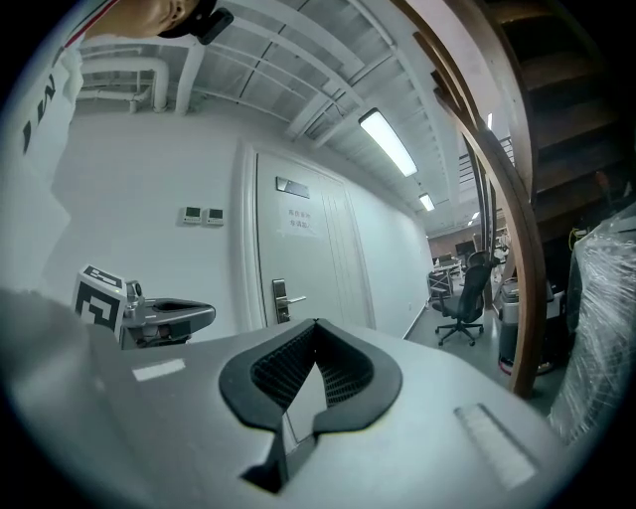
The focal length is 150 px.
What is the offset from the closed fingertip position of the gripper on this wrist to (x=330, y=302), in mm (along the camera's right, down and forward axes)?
(95, 299, 877)

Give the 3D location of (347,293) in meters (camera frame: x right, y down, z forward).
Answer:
(0.230, 0.330, 1.118)

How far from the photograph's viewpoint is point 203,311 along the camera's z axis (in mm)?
172

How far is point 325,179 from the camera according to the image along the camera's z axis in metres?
1.286

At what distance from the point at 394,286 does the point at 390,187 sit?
187.4 cm

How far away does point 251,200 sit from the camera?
2.546 feet

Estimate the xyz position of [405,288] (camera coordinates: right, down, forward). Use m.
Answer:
(1.300, 0.558, 1.987)

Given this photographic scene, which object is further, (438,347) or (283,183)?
(438,347)

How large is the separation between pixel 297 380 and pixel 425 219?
469.2 centimetres

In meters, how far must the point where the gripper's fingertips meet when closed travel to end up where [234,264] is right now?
0.669

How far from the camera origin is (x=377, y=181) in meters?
2.242

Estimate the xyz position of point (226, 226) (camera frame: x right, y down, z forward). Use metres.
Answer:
(-0.446, -0.121, 0.664)

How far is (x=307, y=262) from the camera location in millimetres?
940

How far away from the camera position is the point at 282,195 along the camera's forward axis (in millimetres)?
932

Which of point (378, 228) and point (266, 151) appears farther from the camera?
point (378, 228)

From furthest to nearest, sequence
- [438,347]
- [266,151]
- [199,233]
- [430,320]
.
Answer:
1. [430,320]
2. [438,347]
3. [266,151]
4. [199,233]

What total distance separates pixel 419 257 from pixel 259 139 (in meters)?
3.548

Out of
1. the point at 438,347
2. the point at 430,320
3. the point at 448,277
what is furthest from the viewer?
the point at 448,277

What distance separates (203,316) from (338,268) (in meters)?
0.998

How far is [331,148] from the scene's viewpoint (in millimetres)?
1541

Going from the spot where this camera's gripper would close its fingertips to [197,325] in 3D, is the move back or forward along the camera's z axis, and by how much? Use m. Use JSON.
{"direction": "forward", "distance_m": 0.056}

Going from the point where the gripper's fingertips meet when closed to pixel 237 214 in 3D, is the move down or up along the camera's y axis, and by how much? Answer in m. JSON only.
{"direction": "up", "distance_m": 0.242}

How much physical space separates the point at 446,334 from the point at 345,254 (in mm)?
1648

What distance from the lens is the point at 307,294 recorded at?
884 millimetres

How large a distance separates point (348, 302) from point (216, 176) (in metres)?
1.196

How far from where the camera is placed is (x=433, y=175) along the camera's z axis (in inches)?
84.34
